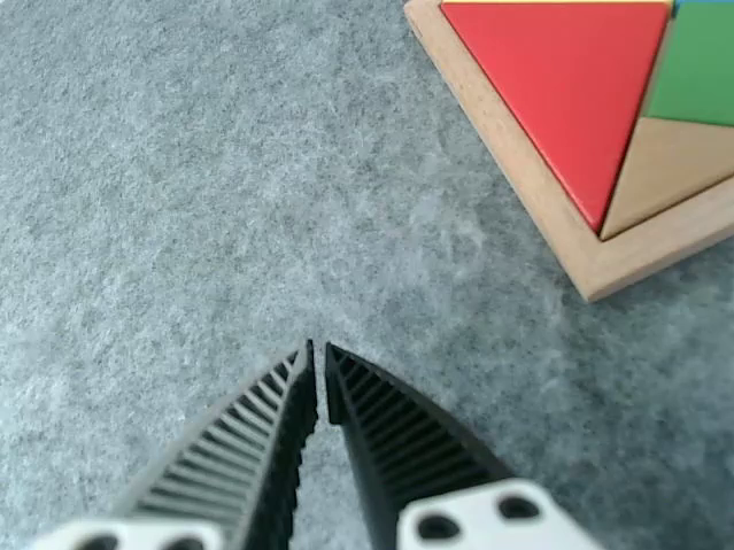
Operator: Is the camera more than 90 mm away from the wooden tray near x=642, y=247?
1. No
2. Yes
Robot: 2
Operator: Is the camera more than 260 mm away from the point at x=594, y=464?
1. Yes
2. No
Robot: 2
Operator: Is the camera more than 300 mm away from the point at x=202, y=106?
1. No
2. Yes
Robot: 1
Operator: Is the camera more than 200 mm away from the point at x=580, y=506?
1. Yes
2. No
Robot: 2
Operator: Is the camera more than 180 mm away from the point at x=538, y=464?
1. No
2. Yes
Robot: 1
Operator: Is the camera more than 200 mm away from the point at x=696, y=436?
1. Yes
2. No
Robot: 2
